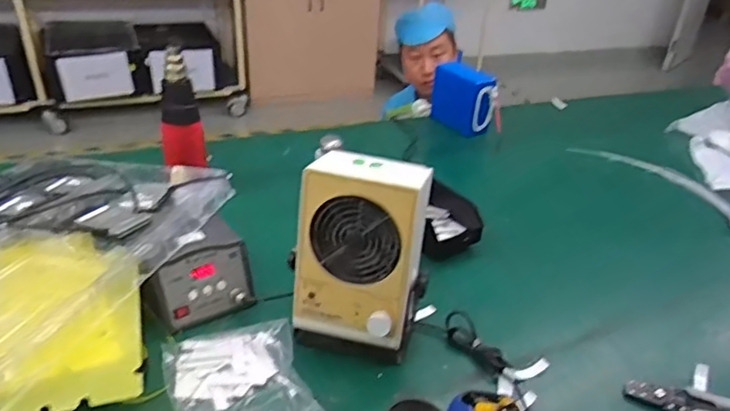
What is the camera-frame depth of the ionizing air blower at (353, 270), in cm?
74.2
